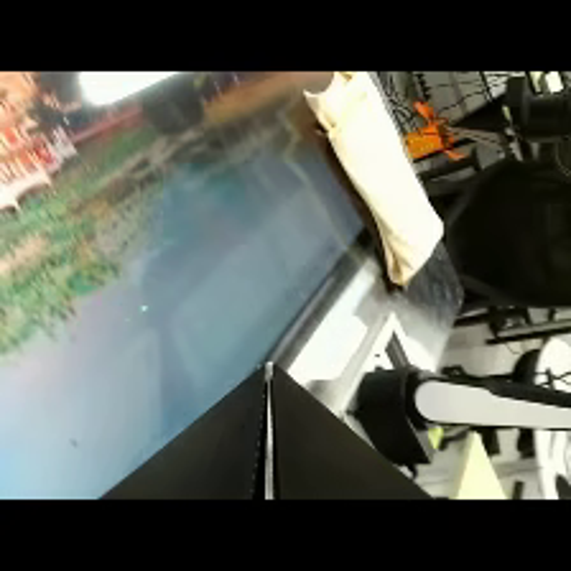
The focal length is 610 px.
The actual distance between point (26, 373) and point (238, 360) is close to 263 mm.
Point (26, 373) has a depth from the camera of 487 mm.
Measured from the camera, point (238, 360) is 697 mm away.
Looking at point (437, 90) and point (108, 197), the camera sits closer to point (108, 197).
The camera sees point (383, 225) at a depth of 992 mm.
Point (312, 294) has a depth from the camera of 844 mm.
The Euclidean distance from point (108, 197) to point (383, 225) measures 530 mm.
The estimated depth of point (169, 103) from the camera is 679 mm.
